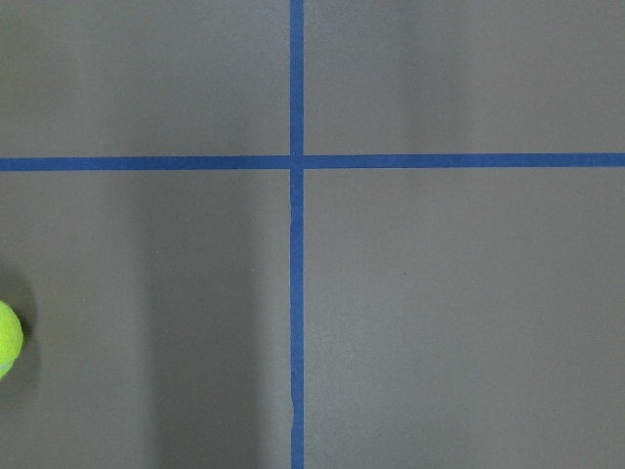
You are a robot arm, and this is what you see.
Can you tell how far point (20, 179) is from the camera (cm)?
34.3
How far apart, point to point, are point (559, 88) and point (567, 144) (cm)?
4.1
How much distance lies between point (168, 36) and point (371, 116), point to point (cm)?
16.1
